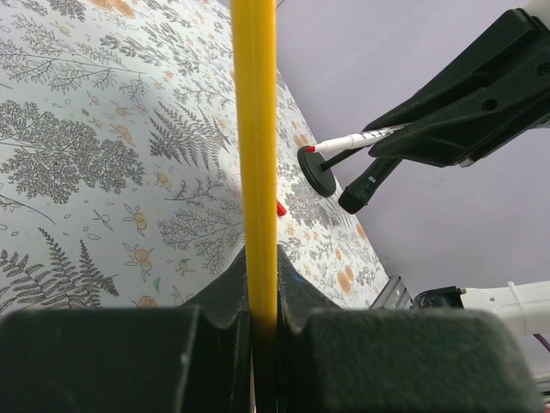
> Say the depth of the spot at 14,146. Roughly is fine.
24 centimeters
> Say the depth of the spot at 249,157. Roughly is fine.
6 centimeters
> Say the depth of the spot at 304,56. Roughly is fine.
85 centimeters
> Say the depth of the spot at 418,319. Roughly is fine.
3 centimeters
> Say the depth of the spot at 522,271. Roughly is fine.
67 centimeters
